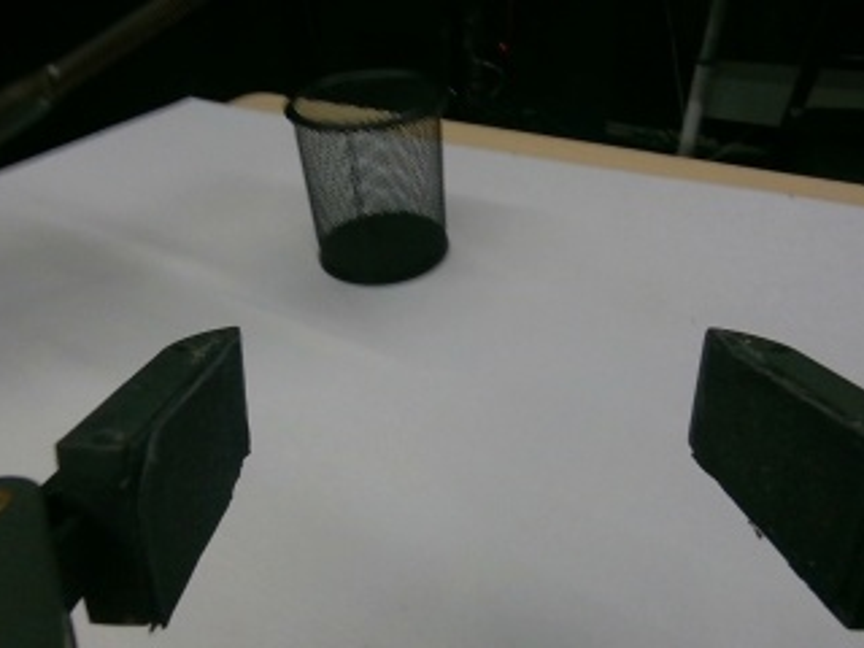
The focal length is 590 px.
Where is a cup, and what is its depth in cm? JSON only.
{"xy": [382, 128], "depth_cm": 28.6}
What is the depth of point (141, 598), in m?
0.067
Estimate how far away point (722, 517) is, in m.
0.214
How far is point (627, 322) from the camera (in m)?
0.305
